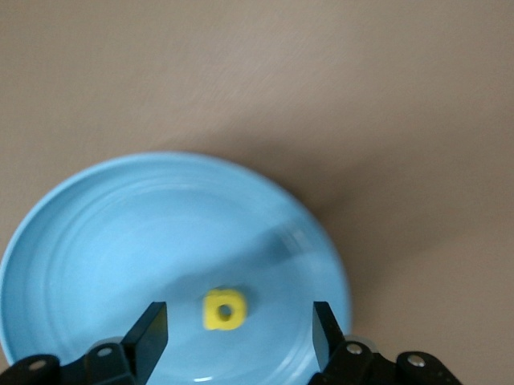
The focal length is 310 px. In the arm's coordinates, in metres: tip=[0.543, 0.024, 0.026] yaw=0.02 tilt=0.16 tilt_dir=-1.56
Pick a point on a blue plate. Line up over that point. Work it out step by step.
Blue plate: at (141, 228)
Spot straight below the gripper: (242, 289)
Offset right in the picture ~ -0.057 m
Offset up in the picture ~ 0.039 m
Picture right, in the arm's axes = (cos(yaw), sin(yaw)) = (cos(0.02), sin(0.02)) = (1.000, 0.020)
Picture up, in the arm's axes = (-sin(yaw), cos(yaw)) = (-0.020, 1.000)
Move = offset right * picture right + offset up * picture up = -0.057 * (1.000, 0.020) + 0.039 * (-0.020, 1.000) = (-0.058, 0.038) m
Target = tip + move = (0.543, 0.024) + (-0.058, 0.038) = (0.485, 0.062) m
Length of the move = sqrt((-0.058)**2 + 0.038**2) = 0.069 m
Lined up already (within 0.02 m)? 0.069 >= 0.02, so no
